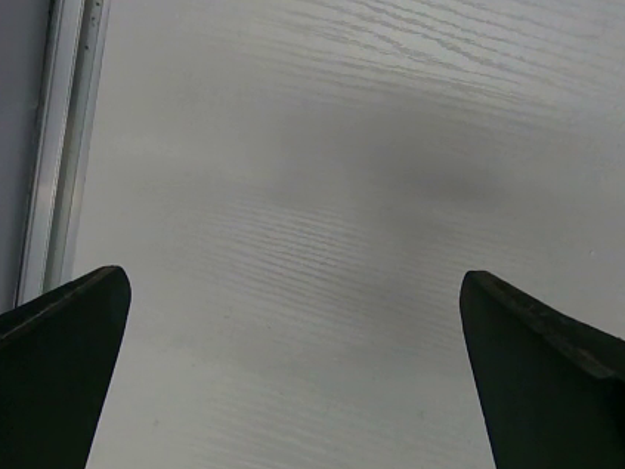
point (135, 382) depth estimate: 289 mm
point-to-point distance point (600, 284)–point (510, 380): 153 mm
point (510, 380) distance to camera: 113 mm
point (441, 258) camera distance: 250 mm
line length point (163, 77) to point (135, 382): 149 mm
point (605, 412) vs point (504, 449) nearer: point (605, 412)
